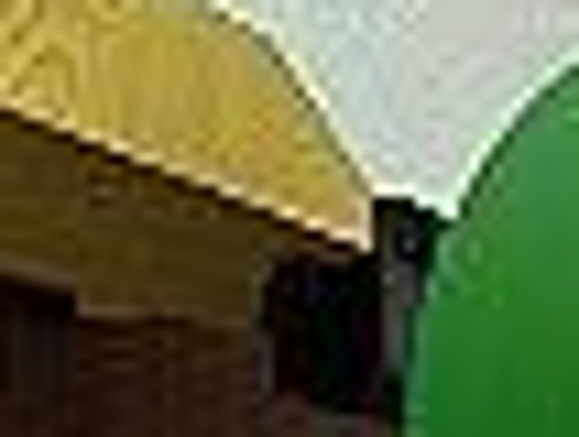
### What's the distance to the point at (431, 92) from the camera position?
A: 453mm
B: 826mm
A

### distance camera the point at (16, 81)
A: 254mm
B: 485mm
A

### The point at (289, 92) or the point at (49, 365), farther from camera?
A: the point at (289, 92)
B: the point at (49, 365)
B

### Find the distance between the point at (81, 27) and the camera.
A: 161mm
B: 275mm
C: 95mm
B

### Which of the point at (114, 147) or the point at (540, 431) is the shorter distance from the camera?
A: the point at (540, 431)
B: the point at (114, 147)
A

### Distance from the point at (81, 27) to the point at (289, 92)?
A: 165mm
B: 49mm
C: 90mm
C

